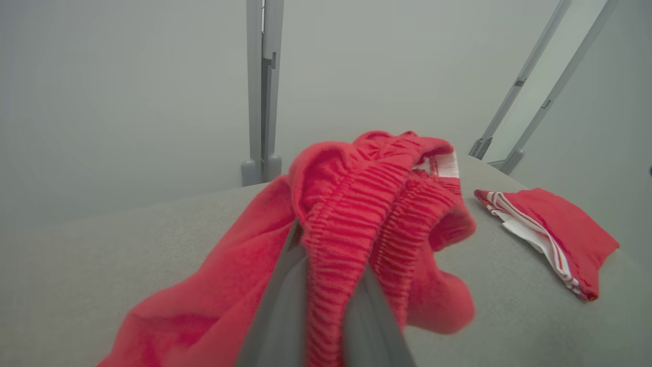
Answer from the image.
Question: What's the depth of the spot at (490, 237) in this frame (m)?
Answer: 0.377 metres.

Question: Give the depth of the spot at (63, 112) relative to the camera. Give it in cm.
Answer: 41.1 centimetres.

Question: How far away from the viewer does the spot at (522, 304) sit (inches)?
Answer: 11.7 inches.

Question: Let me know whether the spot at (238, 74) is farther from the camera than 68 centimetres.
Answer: No.

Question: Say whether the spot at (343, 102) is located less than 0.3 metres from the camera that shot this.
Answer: No.

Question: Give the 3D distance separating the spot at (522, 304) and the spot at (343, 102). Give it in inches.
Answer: 22.7 inches.

